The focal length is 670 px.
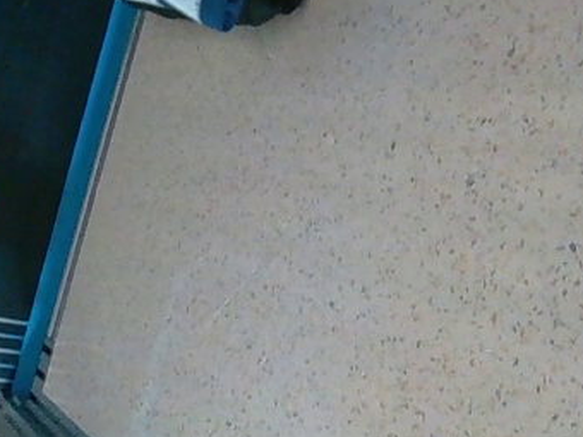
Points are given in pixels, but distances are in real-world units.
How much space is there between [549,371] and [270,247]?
22.5 centimetres

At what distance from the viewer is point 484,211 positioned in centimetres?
35.9

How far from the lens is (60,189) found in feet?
2.648

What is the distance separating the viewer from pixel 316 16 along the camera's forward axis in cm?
50.7

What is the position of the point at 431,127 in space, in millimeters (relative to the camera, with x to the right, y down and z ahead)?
(81, -52, 400)

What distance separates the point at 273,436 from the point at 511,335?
18.0cm

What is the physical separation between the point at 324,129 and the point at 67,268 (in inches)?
15.78

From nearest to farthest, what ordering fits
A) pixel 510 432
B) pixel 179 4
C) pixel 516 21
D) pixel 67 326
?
pixel 510 432, pixel 516 21, pixel 179 4, pixel 67 326

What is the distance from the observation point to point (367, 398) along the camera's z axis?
0.382 metres

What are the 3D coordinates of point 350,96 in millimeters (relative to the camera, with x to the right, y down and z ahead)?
(39, -80, 458)

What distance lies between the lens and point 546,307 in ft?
1.046

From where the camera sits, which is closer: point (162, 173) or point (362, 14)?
point (362, 14)

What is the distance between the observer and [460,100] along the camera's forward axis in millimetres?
390

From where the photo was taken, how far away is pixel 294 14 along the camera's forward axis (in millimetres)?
528

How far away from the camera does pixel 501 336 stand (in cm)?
33.2

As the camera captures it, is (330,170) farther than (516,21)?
Yes

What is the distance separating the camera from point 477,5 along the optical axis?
1.309 feet

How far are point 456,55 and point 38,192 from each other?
1.831 ft

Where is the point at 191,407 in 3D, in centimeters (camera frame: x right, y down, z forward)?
(-7.7, 14.5, 50.3)

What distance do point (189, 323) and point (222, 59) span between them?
228 mm

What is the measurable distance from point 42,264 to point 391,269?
546 mm

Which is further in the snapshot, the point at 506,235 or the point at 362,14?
the point at 362,14

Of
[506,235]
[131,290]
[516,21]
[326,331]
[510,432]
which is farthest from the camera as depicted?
[131,290]
